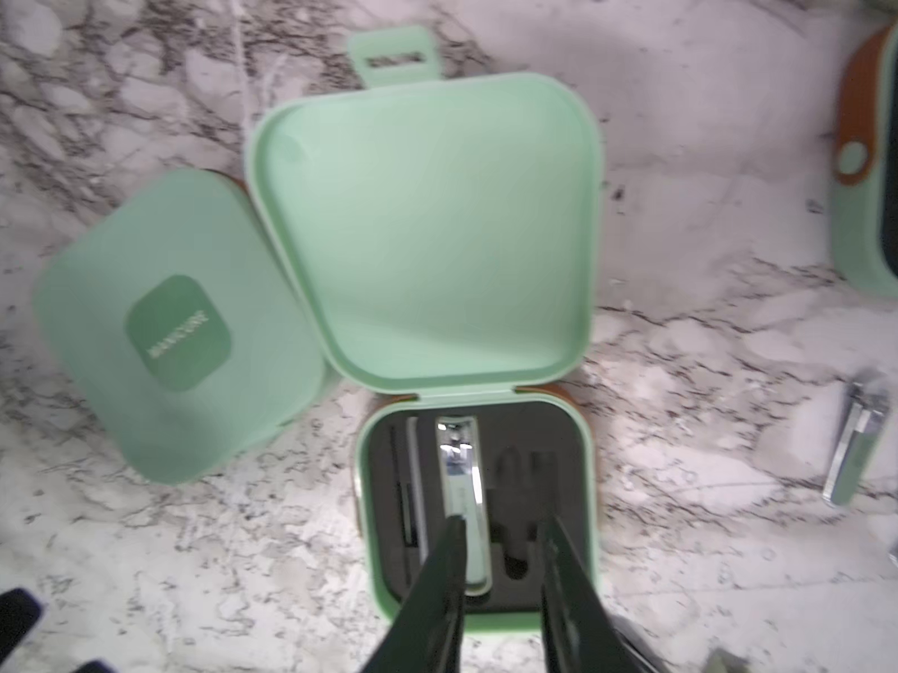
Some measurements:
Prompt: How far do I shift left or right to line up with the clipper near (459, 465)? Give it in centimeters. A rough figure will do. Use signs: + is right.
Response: -2

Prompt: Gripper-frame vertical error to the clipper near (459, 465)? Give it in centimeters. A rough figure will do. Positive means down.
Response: 4

